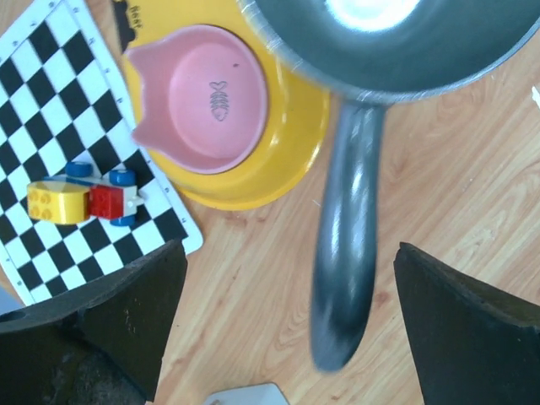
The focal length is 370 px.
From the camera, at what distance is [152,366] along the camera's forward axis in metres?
0.115

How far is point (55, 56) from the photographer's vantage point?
0.439 metres

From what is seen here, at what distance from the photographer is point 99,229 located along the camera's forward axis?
0.464 meters

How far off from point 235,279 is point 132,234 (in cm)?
14.1

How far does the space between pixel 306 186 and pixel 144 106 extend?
0.560 feet

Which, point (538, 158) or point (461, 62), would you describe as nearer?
point (461, 62)

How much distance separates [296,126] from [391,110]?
83 millimetres

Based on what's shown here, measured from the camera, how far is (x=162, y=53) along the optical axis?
0.336m

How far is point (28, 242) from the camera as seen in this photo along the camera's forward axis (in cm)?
51.9

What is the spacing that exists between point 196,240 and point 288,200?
119 millimetres

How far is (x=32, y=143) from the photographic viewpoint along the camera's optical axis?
1.572 feet

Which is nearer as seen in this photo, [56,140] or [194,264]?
[194,264]

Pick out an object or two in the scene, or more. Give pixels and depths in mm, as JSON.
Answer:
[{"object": "brick car", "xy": [89, 201], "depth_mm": 389}, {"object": "scoop handle", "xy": [346, 269], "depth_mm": 100}]

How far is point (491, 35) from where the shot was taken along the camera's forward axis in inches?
3.55

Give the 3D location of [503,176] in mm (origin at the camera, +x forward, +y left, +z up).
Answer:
(285, -191, 21)

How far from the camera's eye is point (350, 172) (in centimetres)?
9.5

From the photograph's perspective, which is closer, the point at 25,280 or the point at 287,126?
the point at 287,126

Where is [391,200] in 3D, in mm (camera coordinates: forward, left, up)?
(324, -111, 2)
